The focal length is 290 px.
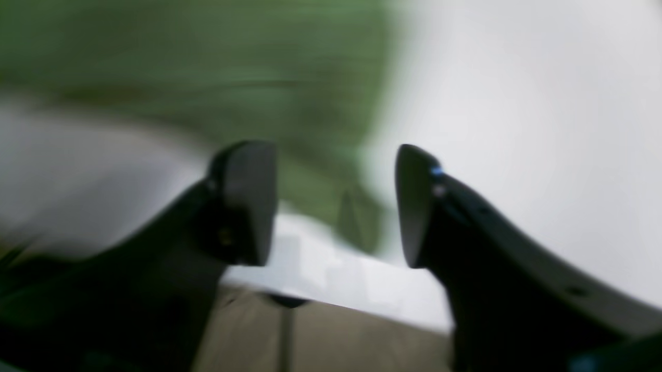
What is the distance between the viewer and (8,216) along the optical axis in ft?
0.682

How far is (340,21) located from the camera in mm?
202

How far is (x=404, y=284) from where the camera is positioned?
24.6 cm

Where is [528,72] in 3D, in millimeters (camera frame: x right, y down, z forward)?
(168, -96, 241)

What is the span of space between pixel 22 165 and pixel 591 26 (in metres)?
0.469

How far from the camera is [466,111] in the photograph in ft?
0.783

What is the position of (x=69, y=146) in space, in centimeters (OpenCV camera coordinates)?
(-19.1, -2.9, 20.7)

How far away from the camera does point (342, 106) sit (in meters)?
0.205

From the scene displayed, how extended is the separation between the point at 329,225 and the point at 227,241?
0.440 ft

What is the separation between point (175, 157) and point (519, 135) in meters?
0.281

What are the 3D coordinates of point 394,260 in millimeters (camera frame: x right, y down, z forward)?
(54, 64, 244)

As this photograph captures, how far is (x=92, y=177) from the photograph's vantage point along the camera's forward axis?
21.1 centimetres

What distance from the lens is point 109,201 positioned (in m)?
0.214

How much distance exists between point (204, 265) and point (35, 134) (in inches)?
8.87

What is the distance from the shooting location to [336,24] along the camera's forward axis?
20.1cm

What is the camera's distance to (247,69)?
0.630 feet

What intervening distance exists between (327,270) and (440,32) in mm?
215

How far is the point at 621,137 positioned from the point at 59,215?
0.474 meters
